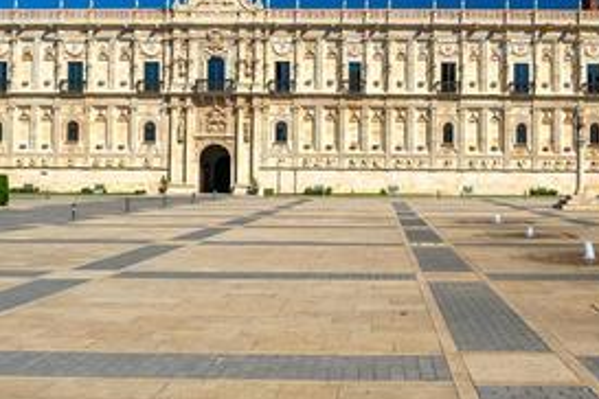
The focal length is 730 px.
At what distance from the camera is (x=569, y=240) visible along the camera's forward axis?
2103 centimetres

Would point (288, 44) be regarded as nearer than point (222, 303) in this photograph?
No

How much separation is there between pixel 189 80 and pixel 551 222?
1476 inches

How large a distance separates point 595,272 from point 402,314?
236 inches

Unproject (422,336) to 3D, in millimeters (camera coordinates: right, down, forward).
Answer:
(1539, 1685, 9025)

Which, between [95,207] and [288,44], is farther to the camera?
[288,44]

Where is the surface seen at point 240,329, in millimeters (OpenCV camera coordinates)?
(-722, 1654, 9564)

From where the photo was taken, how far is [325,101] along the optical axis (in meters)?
58.9

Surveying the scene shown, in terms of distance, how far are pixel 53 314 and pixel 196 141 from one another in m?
49.5

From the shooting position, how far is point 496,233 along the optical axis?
23529 mm

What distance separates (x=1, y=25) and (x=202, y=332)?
194 ft

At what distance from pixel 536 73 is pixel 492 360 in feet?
176

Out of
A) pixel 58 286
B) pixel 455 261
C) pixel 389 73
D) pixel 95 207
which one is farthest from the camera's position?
pixel 389 73

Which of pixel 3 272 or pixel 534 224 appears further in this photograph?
pixel 534 224

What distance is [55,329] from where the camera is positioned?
31.9ft

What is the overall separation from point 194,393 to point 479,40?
55.1m

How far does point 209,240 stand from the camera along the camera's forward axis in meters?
21.7

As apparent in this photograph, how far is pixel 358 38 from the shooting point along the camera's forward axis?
192 ft

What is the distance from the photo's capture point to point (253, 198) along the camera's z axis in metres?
52.5

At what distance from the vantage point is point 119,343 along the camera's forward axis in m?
8.99

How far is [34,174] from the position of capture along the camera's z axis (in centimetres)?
6101

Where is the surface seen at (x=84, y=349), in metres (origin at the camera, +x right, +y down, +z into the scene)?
(-2.40, 1.69, 8.68)

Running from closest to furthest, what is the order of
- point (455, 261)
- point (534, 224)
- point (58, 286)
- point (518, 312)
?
point (518, 312)
point (58, 286)
point (455, 261)
point (534, 224)
